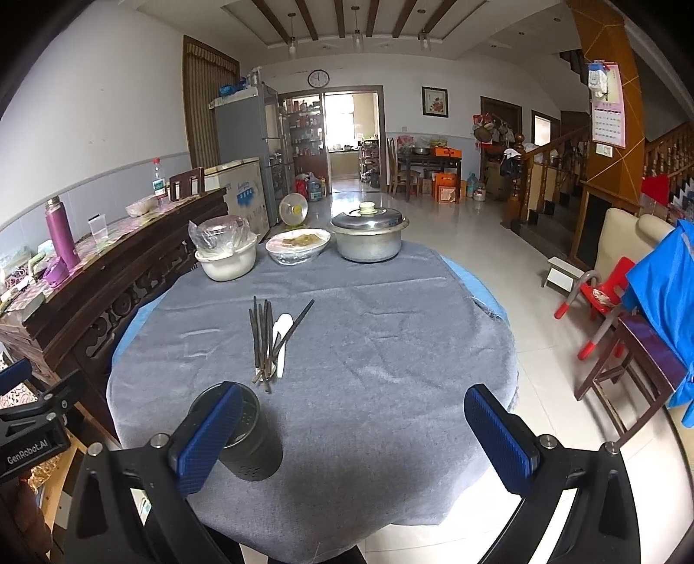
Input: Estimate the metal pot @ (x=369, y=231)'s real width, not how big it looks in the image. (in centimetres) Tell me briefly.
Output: About 19.3 centimeters across.
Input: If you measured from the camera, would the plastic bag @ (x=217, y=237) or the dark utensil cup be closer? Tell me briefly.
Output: The dark utensil cup is in front.
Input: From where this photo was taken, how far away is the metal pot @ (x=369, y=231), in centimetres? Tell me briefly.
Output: Somewhere near 63.2 centimeters.
